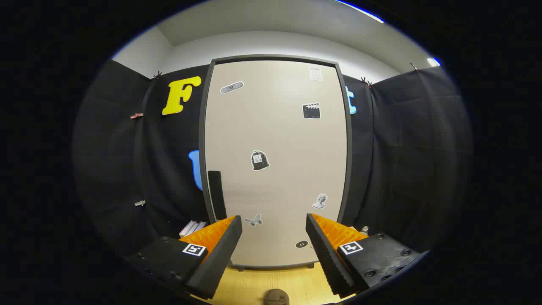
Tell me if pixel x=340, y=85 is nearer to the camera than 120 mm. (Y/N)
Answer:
N
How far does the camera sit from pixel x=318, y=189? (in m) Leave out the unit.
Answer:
0.324
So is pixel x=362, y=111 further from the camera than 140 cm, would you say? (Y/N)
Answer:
N
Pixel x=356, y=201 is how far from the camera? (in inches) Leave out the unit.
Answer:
36.2
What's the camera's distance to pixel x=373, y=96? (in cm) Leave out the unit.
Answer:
79.2
